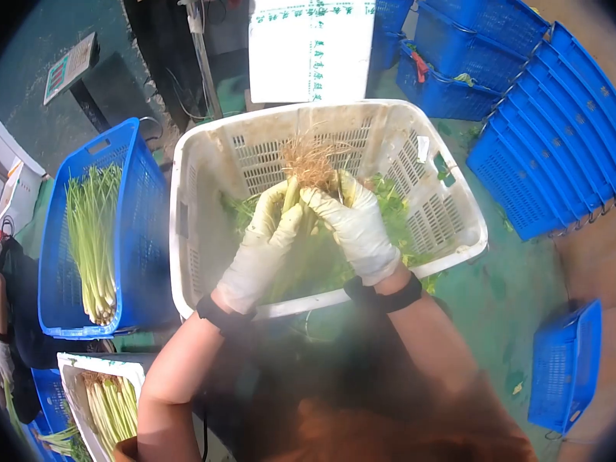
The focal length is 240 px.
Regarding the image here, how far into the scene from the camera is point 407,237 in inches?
30.06

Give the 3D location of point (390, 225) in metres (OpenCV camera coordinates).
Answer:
(0.287, -0.020, 0.794)

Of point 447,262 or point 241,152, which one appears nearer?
point 447,262

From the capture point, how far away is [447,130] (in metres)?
1.078

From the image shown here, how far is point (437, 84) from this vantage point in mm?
852

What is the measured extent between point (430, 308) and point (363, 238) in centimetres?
12.3

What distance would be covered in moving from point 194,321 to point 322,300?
21.4 centimetres

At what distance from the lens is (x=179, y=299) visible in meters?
0.374

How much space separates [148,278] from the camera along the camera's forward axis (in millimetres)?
547

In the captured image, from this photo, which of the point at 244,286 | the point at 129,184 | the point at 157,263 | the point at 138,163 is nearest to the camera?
the point at 244,286

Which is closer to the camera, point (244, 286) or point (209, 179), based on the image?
point (244, 286)

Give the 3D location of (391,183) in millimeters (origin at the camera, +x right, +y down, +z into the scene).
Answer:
(297, -170, 793)

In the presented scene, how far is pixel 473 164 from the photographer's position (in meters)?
0.927

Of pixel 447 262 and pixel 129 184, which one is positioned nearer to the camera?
pixel 447 262

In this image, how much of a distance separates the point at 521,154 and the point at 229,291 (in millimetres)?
1100

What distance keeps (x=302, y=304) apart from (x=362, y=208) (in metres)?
0.205

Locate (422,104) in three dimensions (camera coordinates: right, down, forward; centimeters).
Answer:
(59.6, -67.2, 101.3)

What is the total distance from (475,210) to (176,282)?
25.91 inches

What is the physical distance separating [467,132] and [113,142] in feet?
5.624

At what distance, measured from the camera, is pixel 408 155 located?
681mm

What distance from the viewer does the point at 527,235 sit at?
0.792m

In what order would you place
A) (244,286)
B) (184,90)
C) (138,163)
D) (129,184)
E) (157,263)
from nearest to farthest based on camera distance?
1. (244,286)
2. (129,184)
3. (138,163)
4. (157,263)
5. (184,90)

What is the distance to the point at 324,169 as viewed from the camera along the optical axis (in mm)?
219
